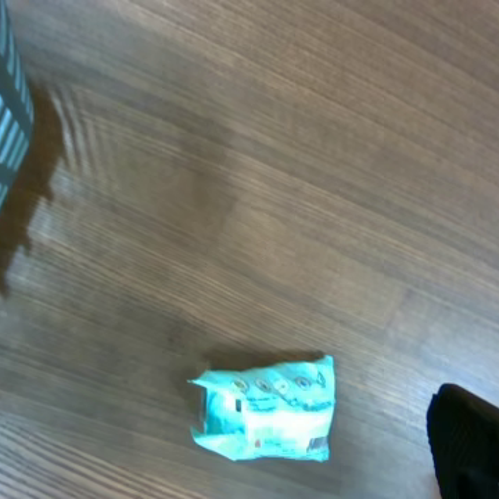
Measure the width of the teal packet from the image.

6.2 cm

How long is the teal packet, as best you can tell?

9.7 cm

